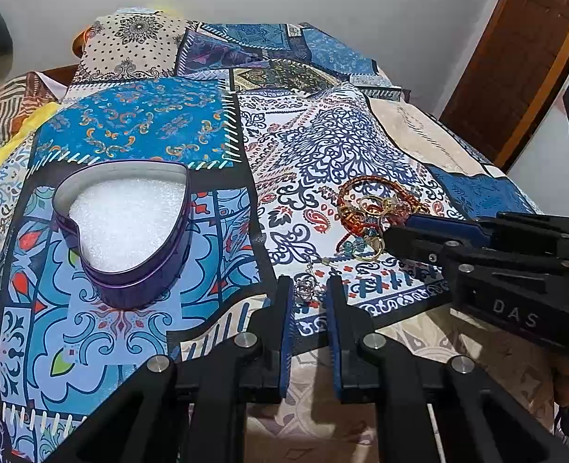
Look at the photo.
Q1. Given the spot at pixel (286, 246) and the spot at pixel (454, 345), return the one closer to the camera. Reply in plain English.
A1. Between the spot at pixel (286, 246) and the spot at pixel (454, 345), the one more in the foreground is the spot at pixel (454, 345).

Q2. Where in the image do you see a purple heart-shaped tin, and how far from the camera (in inches)?
A2. (124, 225), 6.1 inches

